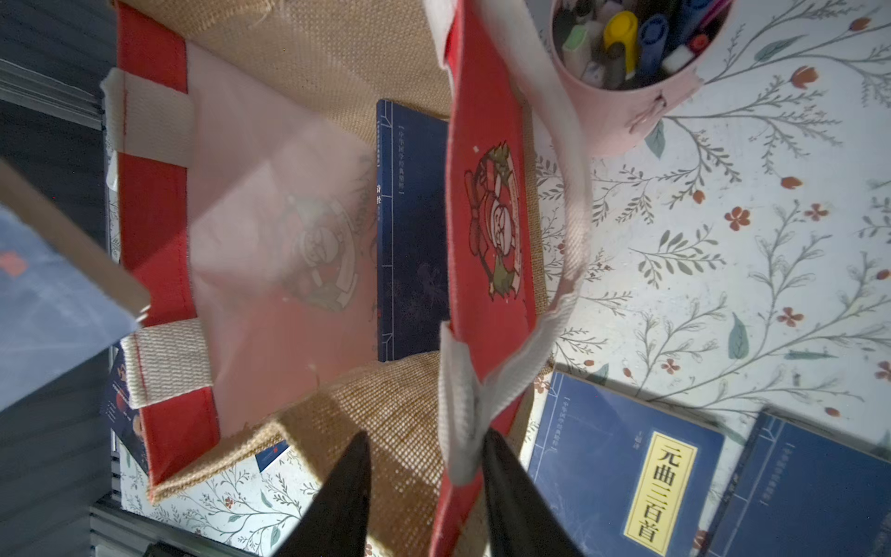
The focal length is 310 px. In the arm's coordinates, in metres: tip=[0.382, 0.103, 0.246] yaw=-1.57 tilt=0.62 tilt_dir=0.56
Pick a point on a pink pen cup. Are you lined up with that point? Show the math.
Pink pen cup: at (626, 96)
Going straight down, the gripper lands at: (517, 339)
Offset right in the picture ≈ 0.076 m
Offset up in the picture ≈ 0.151 m
Picture right, in the arm's axes = (cos(yaw), sin(yaw)) = (cos(-1.57), sin(-1.57)) = (0.001, -1.000)
Picture up, in the arm's axes = (-sin(yaw), cos(yaw)) = (1.000, 0.001)
Move = offset right × picture right + offset up × picture up = 0.076 × (0.001, -1.000) + 0.151 × (1.000, 0.001) = (0.151, -0.076) m
Target = tip + move = (0.382, 0.103) + (0.151, -0.076) = (0.533, 0.027) m
Distance to move = √(0.151² + (-0.076)²) = 0.169 m
Lined up (within 0.02 m)? 0.169 ≥ 0.02, so no
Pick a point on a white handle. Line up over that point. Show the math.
White handle: at (463, 424)
Going straight down, the gripper lands at: (517, 339)
Offset right in the picture ≈ 0.011 m (measured parallel to the ground, though from here the point appears left of the landing spot)
Offset up in the picture ≈ 0.012 m (measured parallel to the ground, though from here the point appears below the landing spot)
Picture right, in the arm's axes = (cos(yaw), sin(yaw)) = (cos(-1.57), sin(-1.57)) = (0.001, -1.000)
Picture up, in the arm's axes = (-sin(yaw), cos(yaw)) = (1.000, 0.001)
Move = offset right × picture right + offset up × picture up = 0.011 × (0.001, -1.000) + 0.012 × (1.000, 0.001) = (0.012, -0.011) m
Target = tip + move = (0.382, 0.103) + (0.012, -0.011) = (0.394, 0.092) m
Distance to move = √(0.012² + (-0.011)²) = 0.016 m
Lined up before the move (within 0.02 m)? 0.016 < 0.02, so yes
